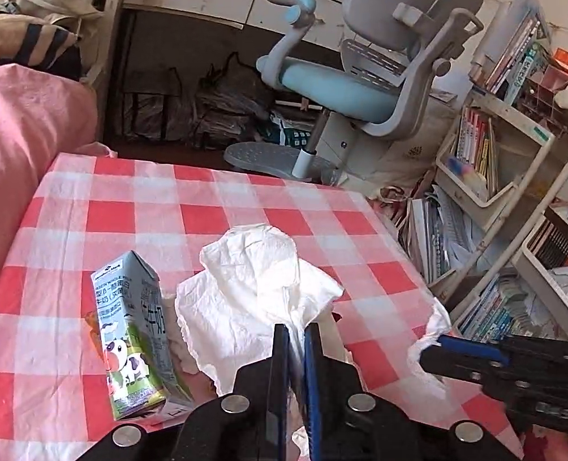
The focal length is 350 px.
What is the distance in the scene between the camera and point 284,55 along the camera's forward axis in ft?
2.456

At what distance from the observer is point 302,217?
0.479 meters

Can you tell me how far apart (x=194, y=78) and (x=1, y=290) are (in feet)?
4.882

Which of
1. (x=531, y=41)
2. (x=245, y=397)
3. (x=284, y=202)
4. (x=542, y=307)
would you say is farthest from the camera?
(x=542, y=307)

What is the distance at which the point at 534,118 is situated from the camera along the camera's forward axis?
29.99 inches

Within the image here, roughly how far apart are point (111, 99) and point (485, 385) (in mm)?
1403

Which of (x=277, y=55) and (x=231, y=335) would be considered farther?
(x=277, y=55)

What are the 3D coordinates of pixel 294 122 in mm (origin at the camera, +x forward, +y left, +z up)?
(1507, -45, 481)

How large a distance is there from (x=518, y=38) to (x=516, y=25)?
4.1 centimetres

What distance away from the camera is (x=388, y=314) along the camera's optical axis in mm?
378

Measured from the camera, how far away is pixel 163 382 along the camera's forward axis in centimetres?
18.6

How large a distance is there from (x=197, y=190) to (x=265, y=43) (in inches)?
53.85

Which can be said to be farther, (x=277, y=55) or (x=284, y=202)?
(x=277, y=55)

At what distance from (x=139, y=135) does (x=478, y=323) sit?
4.516 feet

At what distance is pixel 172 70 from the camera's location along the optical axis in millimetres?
1431

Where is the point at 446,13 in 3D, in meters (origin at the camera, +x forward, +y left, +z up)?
(0.661, -0.388, 0.533)

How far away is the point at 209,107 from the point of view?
1393 millimetres

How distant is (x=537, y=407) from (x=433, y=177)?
1014 mm

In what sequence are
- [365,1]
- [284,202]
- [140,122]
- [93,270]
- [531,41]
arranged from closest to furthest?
[93,270]
[284,202]
[365,1]
[531,41]
[140,122]

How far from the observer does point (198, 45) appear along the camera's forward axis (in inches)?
55.88

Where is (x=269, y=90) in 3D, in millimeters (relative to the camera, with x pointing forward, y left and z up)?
(1603, 71, 681)

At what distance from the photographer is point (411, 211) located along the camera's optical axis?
103.6 cm

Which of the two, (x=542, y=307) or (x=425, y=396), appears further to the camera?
(x=542, y=307)
